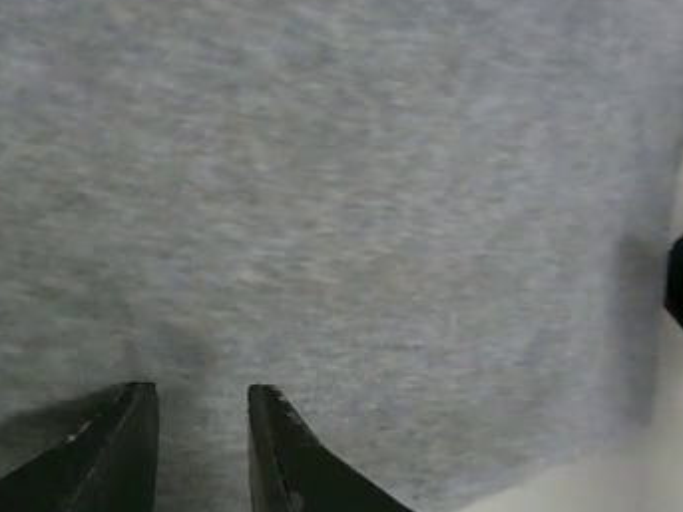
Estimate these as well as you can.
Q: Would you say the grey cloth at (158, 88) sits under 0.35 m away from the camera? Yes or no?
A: Yes.
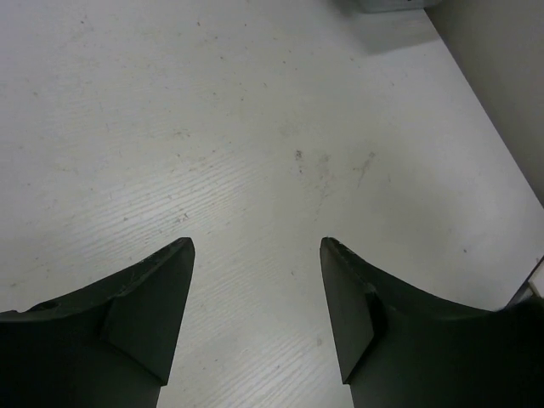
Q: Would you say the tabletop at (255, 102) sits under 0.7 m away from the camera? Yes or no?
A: Yes.
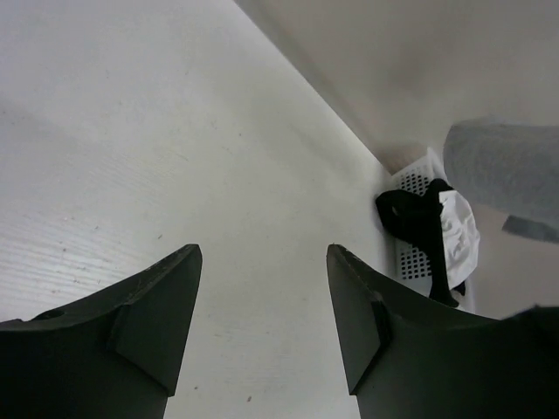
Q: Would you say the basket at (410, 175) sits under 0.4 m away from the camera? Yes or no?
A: No.
